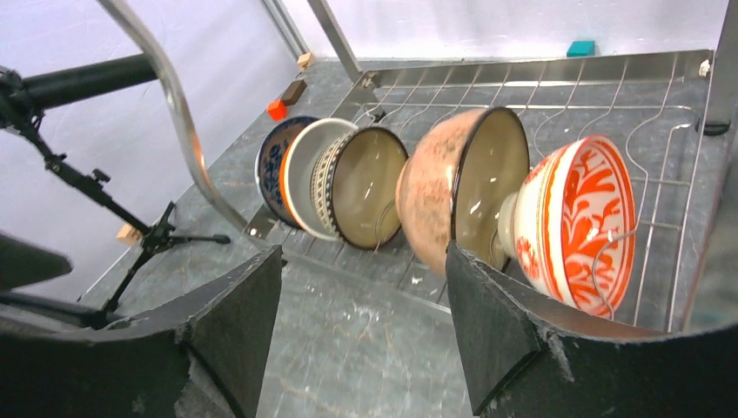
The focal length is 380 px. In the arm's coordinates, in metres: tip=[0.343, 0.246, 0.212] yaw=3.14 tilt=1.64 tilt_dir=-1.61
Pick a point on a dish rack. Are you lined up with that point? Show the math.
Dish rack: pixel (654, 99)
Where the gripper would land if it went straight down: (467, 400)
Error right in the picture ≈ 0.245 m
Error up in the picture ≈ 0.254 m
Picture right, in the arm's axes = (cos(yaw), sin(yaw)) = (cos(3.14), sin(3.14)) = (-1.000, 0.002)
Picture up, in the arm's axes = (-sin(yaw), cos(yaw)) = (-0.002, -1.000)
Move = error right · picture right + error up · picture up = 0.245 · (-1.000, 0.002) + 0.254 · (-0.002, -1.000) = (-0.246, -0.254) m
Target = tip + move = (0.343, 0.246) + (-0.246, -0.254) = (0.097, -0.008) m
Distance to move = √((-0.246)² + (-0.254)²) = 0.354 m
Lined up (within 0.02 m)? 0.354 ≥ 0.02, so no
